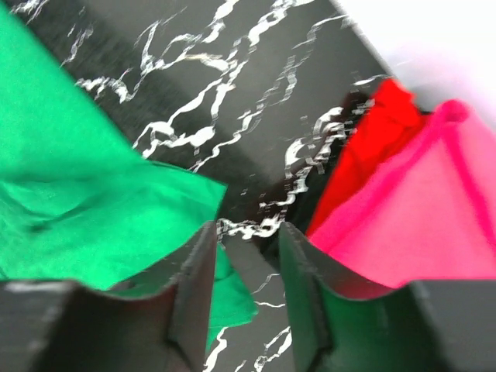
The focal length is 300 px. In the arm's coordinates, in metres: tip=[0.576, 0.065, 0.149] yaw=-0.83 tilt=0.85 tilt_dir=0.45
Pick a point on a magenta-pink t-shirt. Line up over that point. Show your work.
Magenta-pink t-shirt: pixel (418, 217)
Spot straight below the gripper: (204, 202)
Gap right in the picture: about 0.137 m
Gap up in the picture: about -0.007 m
Picture right, in the arm's axes = (cos(yaw), sin(yaw)) = (cos(-0.83), sin(-0.83)) = (0.675, -0.738)
Picture up, in the arm's axes = (-sin(yaw), cos(yaw)) = (0.738, 0.675)
Move = gap right * picture right + gap up * picture up = 0.137 * (0.675, -0.738) + (-0.007) * (0.738, 0.675) = (0.087, -0.106) m
Target = tip + move = (0.576, 0.065) + (0.087, -0.106) = (0.663, -0.041) m
Length of the move = sqrt(0.087^2 + (-0.106)^2) = 0.137 m
Already lined up (within 0.02 m)? 0.137 >= 0.02, so no
